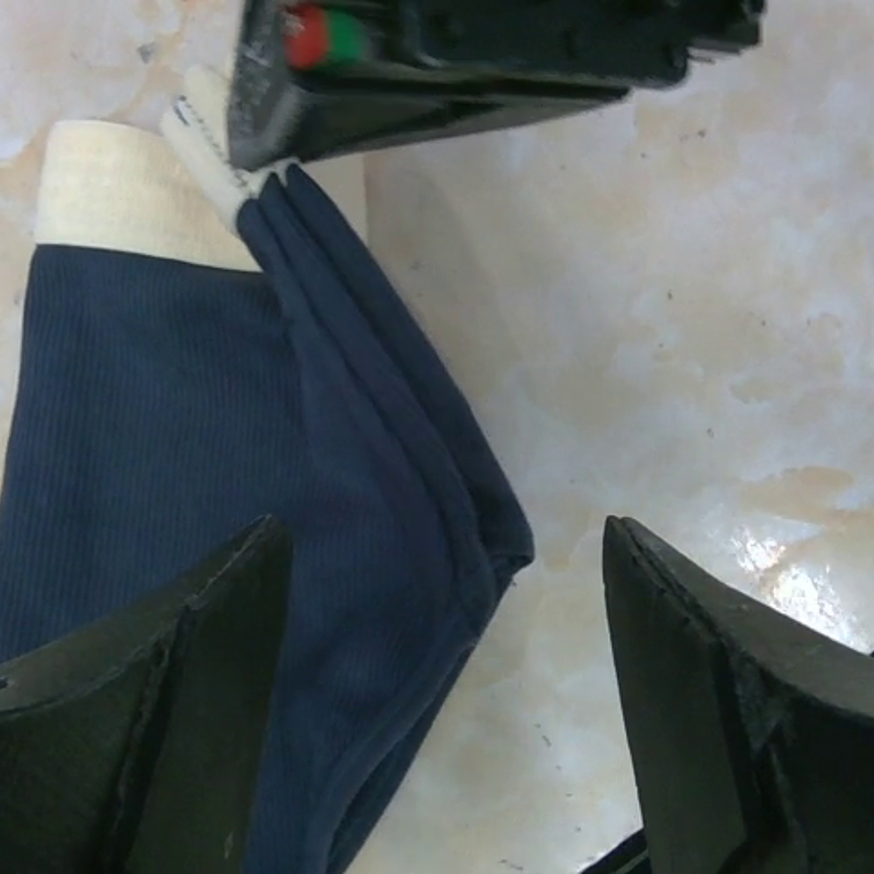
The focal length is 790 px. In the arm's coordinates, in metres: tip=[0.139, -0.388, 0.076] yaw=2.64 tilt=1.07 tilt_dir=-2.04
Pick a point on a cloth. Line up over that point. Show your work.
Cloth: at (241, 396)
Where the gripper would land: (449, 547)
Gap right in the image ≈ -0.058 m
Gap up in the image ≈ 0.043 m
Image right, in the arm's axes = (cos(yaw), sin(yaw)) = (cos(2.64), sin(2.64)) = (-0.877, 0.481)
Image up, in the arm's axes = (-sin(yaw), cos(yaw)) = (-0.481, -0.877)
Move = gap right × image right + gap up × image up = -0.058 × (-0.877, 0.481) + 0.043 × (-0.481, -0.877) = (0.030, -0.066) m
Goal = tip + move = (0.139, -0.388) + (0.030, -0.066) = (0.169, -0.454) m
Length of the move = √(0.030² + (-0.066)²) = 0.072 m
Lined up already (within 0.02 m)? 0.072 ≥ 0.02, so no
